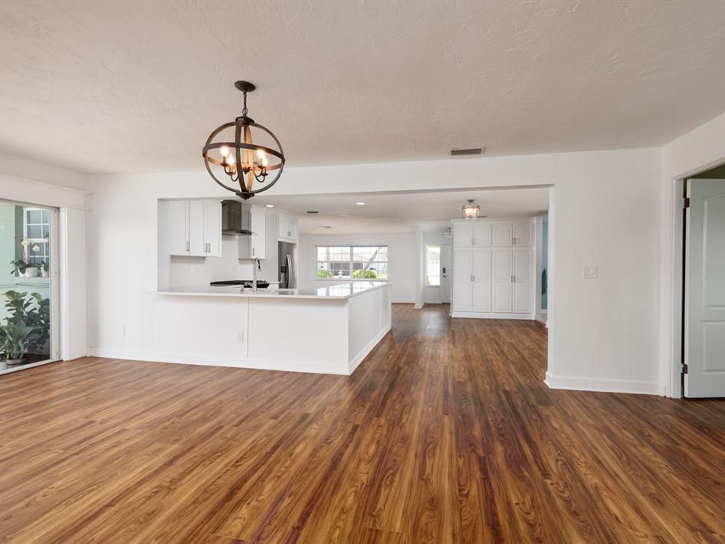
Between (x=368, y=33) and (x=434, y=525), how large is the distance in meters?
2.37

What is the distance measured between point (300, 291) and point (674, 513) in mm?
3724

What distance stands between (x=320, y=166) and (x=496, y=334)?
4.22m

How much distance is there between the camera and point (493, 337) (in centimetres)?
593

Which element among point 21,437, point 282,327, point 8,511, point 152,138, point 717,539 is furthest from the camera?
point 282,327

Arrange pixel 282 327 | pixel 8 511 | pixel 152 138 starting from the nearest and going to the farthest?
pixel 8 511, pixel 152 138, pixel 282 327

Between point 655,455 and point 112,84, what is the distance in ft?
13.7

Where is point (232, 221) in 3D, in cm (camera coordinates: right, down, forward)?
(-213, -84, 596)

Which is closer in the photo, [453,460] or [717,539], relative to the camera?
[717,539]

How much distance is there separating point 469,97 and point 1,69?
2848mm

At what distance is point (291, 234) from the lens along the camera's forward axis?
25.8ft

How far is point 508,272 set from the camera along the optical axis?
25.9 feet

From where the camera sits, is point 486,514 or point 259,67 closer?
point 486,514

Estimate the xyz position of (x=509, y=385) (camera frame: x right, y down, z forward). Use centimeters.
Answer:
(152, 116, 356)

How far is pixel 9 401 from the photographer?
3.21 meters

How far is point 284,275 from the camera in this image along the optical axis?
7426 mm

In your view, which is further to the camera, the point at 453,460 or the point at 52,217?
the point at 52,217

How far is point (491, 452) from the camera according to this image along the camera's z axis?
2248 mm

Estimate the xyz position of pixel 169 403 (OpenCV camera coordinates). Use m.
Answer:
(-1.66, 1.14, 3.15)

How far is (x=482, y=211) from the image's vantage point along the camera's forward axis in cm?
706

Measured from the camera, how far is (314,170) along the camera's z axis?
408 centimetres

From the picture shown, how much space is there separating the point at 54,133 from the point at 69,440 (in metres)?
2.57

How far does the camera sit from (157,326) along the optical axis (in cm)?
460
